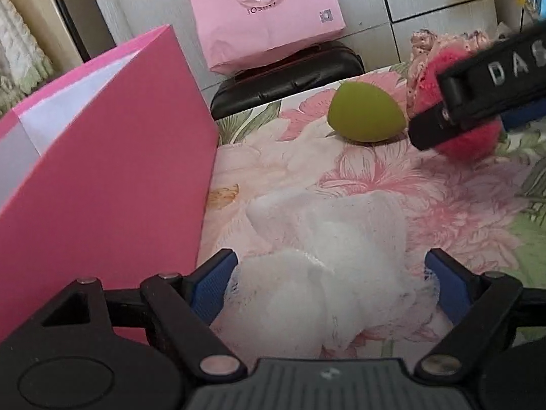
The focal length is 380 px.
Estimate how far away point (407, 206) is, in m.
0.200
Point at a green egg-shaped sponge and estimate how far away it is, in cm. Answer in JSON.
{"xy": [364, 111], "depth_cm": 24.5}
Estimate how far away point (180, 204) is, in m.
0.211
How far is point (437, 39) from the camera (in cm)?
24.9
